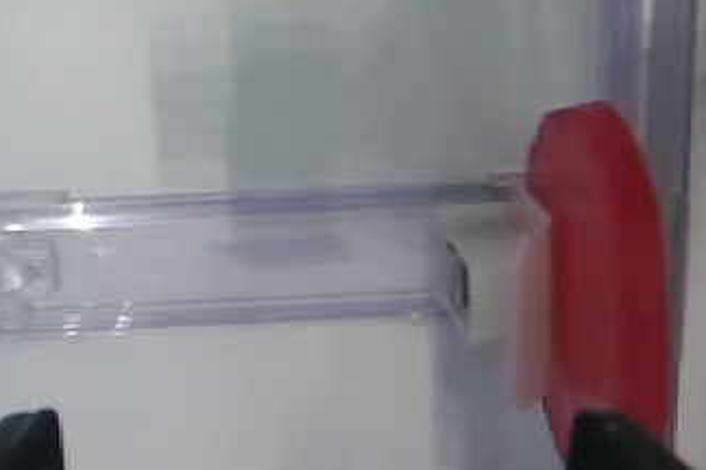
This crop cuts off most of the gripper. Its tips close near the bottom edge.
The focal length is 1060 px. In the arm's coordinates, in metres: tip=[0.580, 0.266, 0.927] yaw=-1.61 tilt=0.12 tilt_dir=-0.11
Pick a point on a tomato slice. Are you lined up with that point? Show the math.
Tomato slice: pixel (602, 268)
Going straight down, the gripper lands at: (302, 178)
Gap right in the image ≈ 0.053 m
Gap up in the image ≈ -0.002 m
Image right, in the arm's axes = (cos(yaw), sin(yaw)) = (cos(-1.61), sin(-1.61)) = (-0.039, -0.999)
Image up, in the arm's axes = (-sin(yaw), cos(yaw)) = (0.999, -0.039)
Move = gap right * image right + gap up * image up = 0.053 * (-0.039, -0.999) + (-0.002) * (0.999, -0.039) = (-0.004, -0.053) m
New position = tip + move = (0.580, 0.266) + (-0.004, -0.053) = (0.576, 0.213) m
Length of the move = sqrt((-0.004)^2 + (-0.053)^2) = 0.053 m
Lined up (within 0.02 m)? 0.053 >= 0.02, so no
